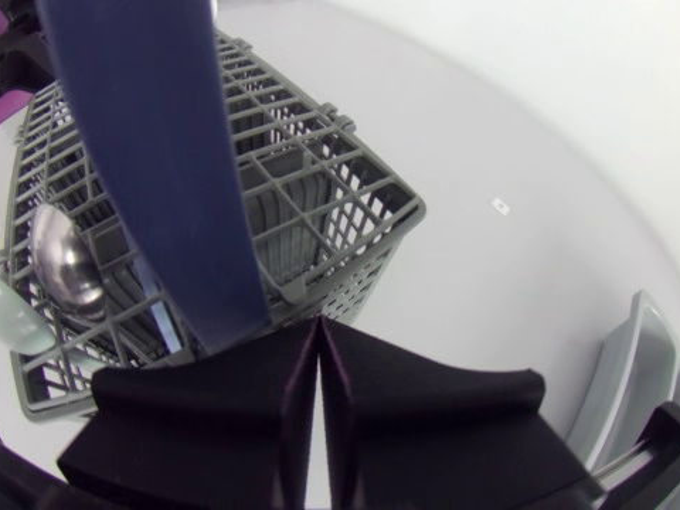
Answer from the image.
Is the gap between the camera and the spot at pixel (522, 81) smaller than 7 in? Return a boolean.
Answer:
false
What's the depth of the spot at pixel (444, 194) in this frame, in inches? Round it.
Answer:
11 in
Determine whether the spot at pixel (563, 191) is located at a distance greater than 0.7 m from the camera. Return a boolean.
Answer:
false
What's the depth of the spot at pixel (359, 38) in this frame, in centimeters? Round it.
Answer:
48 cm
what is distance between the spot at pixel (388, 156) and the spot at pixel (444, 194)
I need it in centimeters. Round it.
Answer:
7 cm
